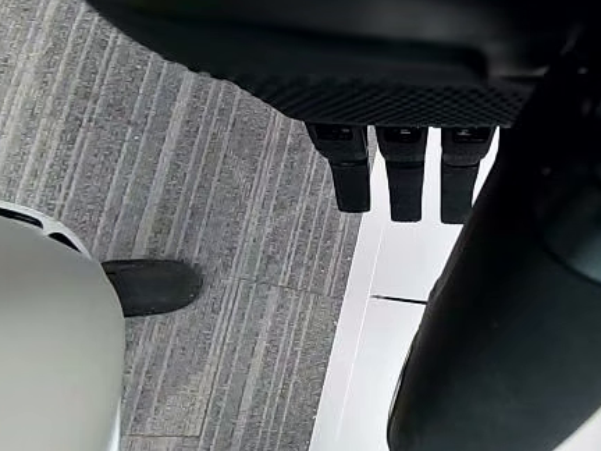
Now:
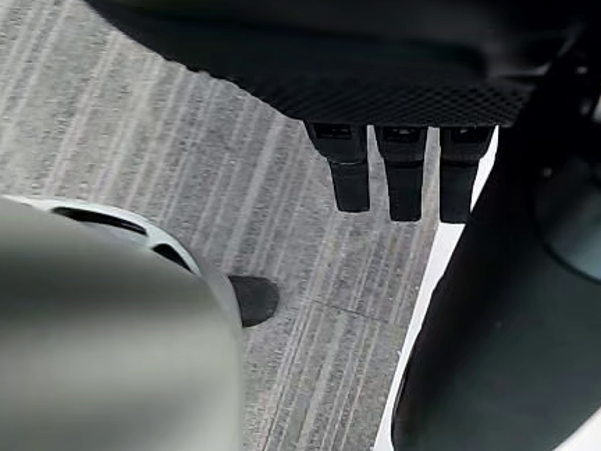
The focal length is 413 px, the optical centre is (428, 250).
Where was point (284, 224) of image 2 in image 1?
[201, 201]
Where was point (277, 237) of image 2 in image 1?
[195, 215]
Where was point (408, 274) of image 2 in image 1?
[339, 246]
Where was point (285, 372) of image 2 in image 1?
[217, 352]
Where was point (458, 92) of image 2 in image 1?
on the gripper
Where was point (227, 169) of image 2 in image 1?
[131, 145]
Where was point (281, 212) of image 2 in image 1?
[197, 188]
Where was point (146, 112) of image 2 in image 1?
[33, 86]
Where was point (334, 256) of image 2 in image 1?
[259, 232]
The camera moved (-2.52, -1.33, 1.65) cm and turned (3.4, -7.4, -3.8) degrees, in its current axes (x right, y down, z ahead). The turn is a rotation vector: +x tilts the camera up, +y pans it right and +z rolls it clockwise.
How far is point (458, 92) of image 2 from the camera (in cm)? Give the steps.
In image 1: it moves with the camera, so can't triangulate
Depth by eye ≈ 7.0 cm
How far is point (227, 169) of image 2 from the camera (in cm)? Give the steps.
In image 1: (131, 145)
Lens distortion: small
Corrected for the turn = (131, 145) rotated by (-3.4, 7.4, 3.8) degrees = (215, 162)
Shift in x = 215 − 227 = -12 px
Pixels from centre = 215 − 428 = -213 px
Depth = (focal length × move right − pixels from centre × move ahead) / shift = (413 × (-2.52) − (-213) × 1.65) / (-12) = (-1040.76 − (-351.45)) / (-12) = -689.31 / (-12) = 57.4 cm
